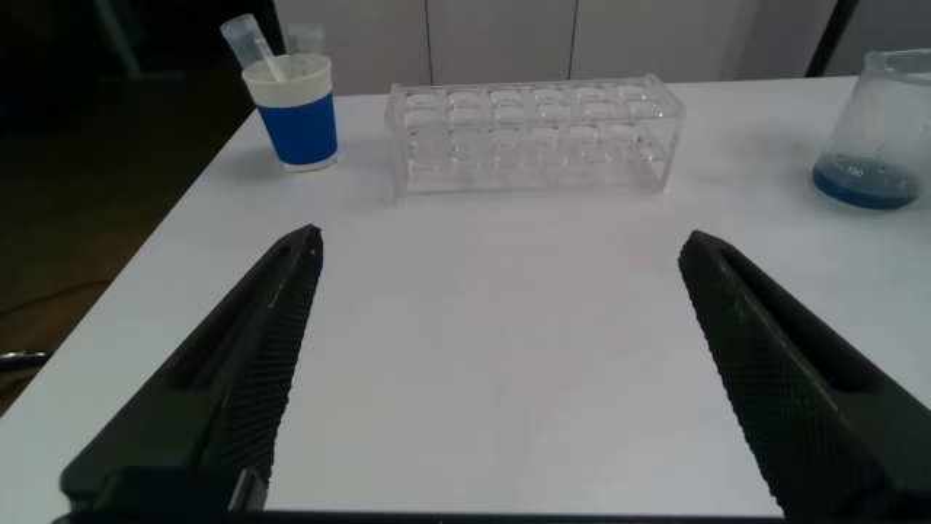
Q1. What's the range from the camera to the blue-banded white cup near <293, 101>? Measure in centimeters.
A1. 40.6 centimeters

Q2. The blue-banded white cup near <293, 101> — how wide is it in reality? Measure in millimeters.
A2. 64 millimeters

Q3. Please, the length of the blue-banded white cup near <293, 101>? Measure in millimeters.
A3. 104 millimeters

